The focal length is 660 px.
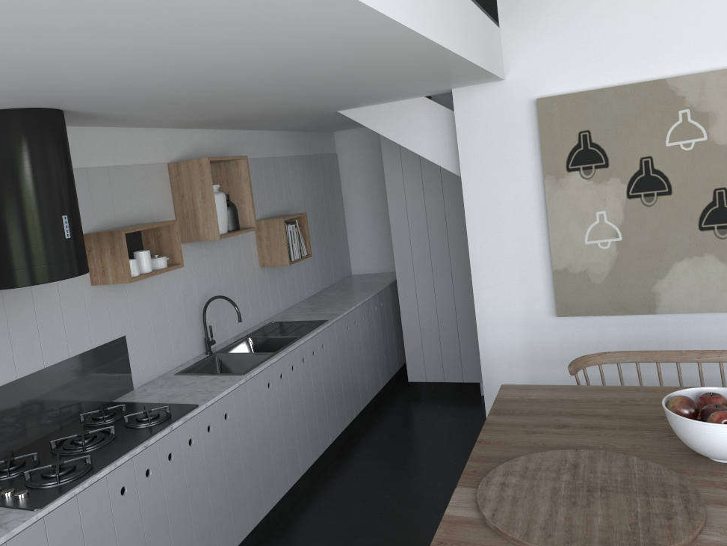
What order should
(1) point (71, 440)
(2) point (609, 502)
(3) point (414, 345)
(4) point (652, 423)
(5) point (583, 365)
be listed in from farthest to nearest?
(3) point (414, 345) > (5) point (583, 365) > (1) point (71, 440) > (4) point (652, 423) > (2) point (609, 502)

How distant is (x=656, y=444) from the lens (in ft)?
7.37

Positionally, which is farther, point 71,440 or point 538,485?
point 71,440

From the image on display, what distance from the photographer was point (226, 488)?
3273 millimetres

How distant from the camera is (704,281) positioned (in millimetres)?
3522

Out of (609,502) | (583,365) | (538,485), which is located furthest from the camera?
(583,365)

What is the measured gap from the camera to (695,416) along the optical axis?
6.93ft

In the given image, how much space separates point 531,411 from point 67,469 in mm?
1784

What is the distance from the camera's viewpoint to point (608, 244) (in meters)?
3.64

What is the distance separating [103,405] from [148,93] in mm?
1638

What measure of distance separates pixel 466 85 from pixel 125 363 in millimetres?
2411

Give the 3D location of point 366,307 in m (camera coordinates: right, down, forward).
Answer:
(0.02, 0.27, 5.22)

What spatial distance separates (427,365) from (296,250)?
150 cm

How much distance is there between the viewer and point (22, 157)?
7.92ft

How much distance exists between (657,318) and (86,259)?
2931 millimetres

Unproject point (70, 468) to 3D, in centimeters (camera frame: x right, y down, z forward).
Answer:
(-111, 74, 248)

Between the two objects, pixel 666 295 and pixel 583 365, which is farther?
pixel 666 295

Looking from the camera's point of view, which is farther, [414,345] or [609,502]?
[414,345]

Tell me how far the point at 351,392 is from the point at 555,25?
2773 millimetres

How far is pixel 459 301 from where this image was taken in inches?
208

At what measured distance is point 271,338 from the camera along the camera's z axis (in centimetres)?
434

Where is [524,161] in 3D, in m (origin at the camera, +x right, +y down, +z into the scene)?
(0.91, -0.63, 3.76)

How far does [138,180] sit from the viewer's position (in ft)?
11.8
